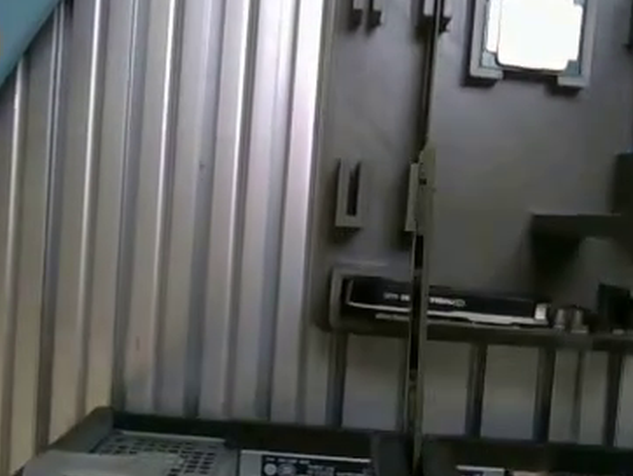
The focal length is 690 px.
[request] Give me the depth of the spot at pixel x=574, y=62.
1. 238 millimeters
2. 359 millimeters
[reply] 2
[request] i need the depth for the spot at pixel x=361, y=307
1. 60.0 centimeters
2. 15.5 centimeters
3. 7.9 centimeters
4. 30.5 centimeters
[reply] 4
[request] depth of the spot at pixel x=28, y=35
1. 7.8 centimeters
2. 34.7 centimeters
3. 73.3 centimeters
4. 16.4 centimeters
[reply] 2
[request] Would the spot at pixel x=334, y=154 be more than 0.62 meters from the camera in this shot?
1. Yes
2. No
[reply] 2
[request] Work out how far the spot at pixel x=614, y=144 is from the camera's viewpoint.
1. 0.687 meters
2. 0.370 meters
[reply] 2
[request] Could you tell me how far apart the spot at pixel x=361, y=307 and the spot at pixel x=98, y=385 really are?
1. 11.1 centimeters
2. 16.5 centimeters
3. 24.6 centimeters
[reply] 2
